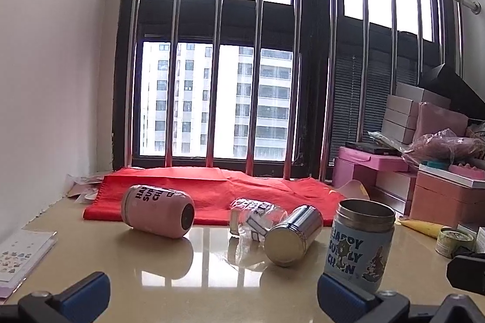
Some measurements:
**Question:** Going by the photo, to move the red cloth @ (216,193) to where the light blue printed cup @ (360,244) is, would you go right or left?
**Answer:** right

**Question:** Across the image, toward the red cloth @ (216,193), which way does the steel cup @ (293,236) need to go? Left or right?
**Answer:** left

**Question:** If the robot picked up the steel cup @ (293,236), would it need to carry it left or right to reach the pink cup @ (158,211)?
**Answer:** left

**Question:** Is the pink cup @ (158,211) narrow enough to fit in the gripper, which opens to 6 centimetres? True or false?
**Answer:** False.

